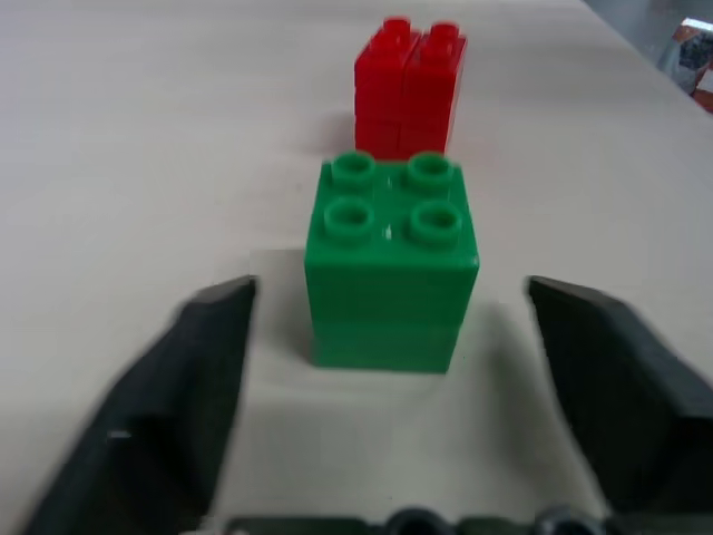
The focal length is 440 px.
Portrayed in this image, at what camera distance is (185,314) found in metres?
0.08

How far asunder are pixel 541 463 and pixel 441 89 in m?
0.10

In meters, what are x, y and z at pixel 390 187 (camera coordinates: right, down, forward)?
(0.008, -0.017, 0.094)

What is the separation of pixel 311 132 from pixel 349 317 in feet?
0.32

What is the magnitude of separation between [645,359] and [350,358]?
2.16 inches

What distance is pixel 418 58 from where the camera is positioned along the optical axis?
0.13 m

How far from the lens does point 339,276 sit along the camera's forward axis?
8.1 centimetres

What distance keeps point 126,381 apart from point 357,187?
0.181ft

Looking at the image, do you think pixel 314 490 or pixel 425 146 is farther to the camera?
pixel 425 146

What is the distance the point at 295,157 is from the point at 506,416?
0.11 meters

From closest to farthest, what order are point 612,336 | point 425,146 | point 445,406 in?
1. point 612,336
2. point 445,406
3. point 425,146

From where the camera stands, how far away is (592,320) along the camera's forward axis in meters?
0.08

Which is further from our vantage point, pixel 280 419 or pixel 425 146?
pixel 425 146

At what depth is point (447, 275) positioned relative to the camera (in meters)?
0.08

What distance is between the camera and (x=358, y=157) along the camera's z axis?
9.7 centimetres

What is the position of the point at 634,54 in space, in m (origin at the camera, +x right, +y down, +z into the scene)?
(0.146, -0.113, 0.226)

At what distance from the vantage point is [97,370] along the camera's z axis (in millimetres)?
96

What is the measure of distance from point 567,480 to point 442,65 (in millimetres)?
109

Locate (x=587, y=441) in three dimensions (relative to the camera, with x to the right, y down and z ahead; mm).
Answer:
(42, 31, 78)

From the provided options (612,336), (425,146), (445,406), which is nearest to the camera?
(612,336)

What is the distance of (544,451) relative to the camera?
0.09 meters

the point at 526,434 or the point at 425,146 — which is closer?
the point at 526,434

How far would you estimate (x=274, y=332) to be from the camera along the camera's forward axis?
4.12 inches
